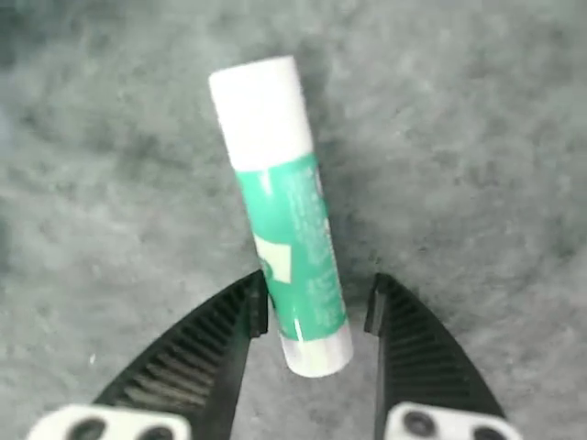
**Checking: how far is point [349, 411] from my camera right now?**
5.6 inches.

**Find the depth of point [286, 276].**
4.3 inches.

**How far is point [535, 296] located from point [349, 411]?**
2.8 inches.

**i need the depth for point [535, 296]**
4.9 inches.

